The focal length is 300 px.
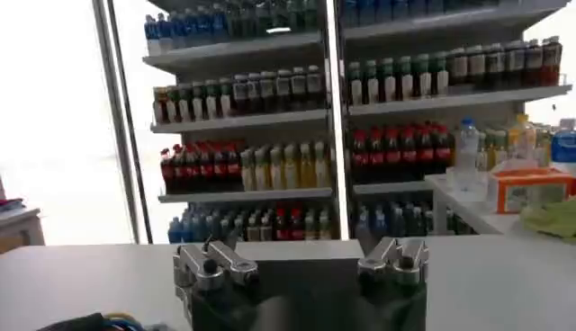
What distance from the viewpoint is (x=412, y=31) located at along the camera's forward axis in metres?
1.31

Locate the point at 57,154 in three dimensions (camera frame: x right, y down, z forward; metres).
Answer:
(-1.895, -0.139, 2.383)

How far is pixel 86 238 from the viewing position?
2478mm

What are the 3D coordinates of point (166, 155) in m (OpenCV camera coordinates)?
(-0.660, -0.085, 1.563)

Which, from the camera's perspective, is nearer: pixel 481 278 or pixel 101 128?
pixel 481 278

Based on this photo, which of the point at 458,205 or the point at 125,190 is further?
the point at 125,190

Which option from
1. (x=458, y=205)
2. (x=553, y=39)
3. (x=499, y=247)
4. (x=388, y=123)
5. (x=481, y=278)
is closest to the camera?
(x=481, y=278)

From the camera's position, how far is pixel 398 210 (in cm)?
136.4

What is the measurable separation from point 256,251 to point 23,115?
2.76 metres

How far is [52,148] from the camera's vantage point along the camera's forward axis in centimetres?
238.1

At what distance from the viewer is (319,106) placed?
1412 millimetres

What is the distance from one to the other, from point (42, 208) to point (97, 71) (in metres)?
1.28

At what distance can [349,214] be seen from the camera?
4.340 ft

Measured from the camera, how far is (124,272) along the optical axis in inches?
23.59

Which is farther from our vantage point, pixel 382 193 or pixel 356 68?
pixel 382 193

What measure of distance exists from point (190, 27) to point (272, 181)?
854 millimetres

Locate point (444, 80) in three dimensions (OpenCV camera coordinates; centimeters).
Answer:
(65.9, -39.2, 127.9)

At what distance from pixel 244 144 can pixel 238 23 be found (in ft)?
1.93

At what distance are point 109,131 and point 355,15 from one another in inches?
77.66

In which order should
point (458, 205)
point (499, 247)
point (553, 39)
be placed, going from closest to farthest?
point (499, 247) → point (458, 205) → point (553, 39)

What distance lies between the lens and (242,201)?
1.72 m

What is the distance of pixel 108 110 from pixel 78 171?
586 millimetres

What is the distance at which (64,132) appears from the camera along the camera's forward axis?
2337 millimetres
